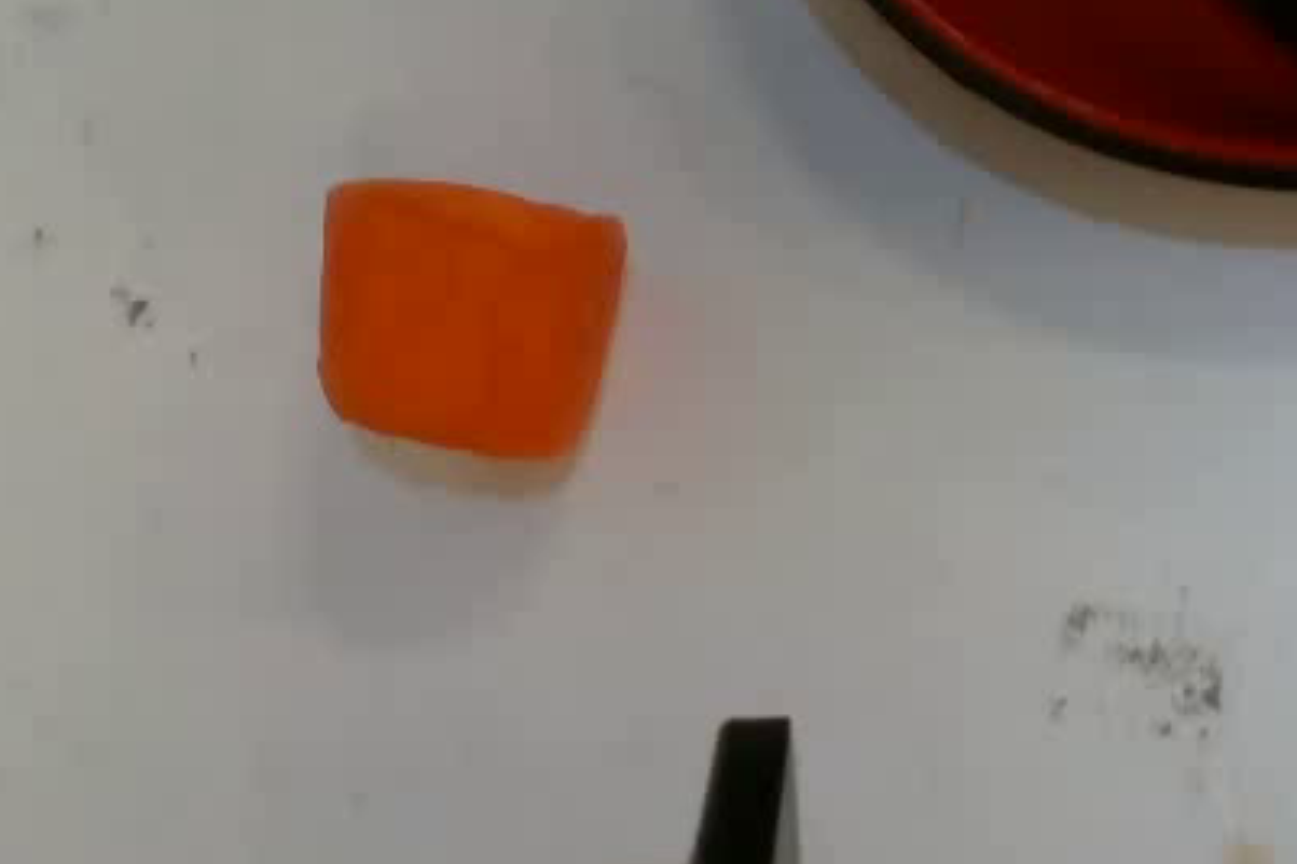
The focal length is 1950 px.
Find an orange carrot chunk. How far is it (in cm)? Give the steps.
Position in the image: (467, 299)
Opposite edges: (324, 292), (605, 343)
Span in the image = √((605 - 324)² + (343 - 292)²) = 286 px
Physical span ≈ 5.5 cm
Depth = focal length × physical span / span in the image = 1950 × 5.5 / 286 = 37.5 cm
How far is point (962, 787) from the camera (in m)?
0.397
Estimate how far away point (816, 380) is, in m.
0.416
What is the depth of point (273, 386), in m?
0.437
